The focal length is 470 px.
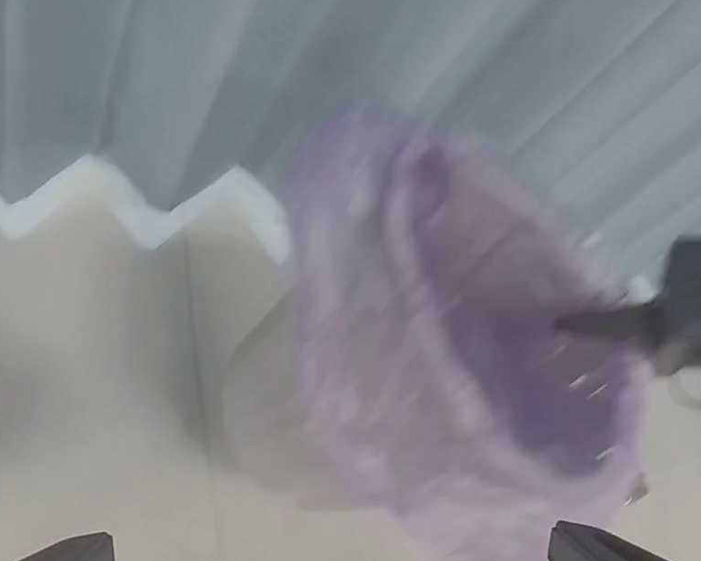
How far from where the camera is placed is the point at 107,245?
1.771 ft

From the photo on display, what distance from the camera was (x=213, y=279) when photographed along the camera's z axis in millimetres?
595

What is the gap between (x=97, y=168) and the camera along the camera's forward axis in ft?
1.91

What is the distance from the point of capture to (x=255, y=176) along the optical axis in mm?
663

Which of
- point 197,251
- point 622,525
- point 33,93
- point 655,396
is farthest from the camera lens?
point 655,396

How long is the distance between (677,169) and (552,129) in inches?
13.26

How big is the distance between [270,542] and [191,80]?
478 mm

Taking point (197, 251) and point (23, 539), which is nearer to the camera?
point (23, 539)

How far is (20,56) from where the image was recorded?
341mm

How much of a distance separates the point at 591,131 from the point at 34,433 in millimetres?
808

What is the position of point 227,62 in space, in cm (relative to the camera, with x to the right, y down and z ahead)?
(-11.1, -20.3, 40.7)

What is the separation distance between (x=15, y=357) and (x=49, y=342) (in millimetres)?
39

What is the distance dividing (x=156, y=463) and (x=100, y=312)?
0.600 feet

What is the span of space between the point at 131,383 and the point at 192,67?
33.1 cm

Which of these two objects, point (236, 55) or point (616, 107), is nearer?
point (236, 55)

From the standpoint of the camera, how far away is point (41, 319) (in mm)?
448

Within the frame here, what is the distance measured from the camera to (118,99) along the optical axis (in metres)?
0.49

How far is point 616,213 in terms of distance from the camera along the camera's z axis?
0.86m

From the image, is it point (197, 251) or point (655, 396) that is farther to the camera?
point (655, 396)

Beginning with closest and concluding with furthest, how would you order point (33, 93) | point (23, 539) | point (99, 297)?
point (23, 539)
point (33, 93)
point (99, 297)

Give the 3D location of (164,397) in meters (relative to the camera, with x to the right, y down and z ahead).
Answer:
(-0.201, 0.126, 0.476)

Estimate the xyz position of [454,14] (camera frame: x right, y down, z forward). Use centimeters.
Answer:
(10.2, -25.8, 42.0)

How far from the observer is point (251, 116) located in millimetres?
552
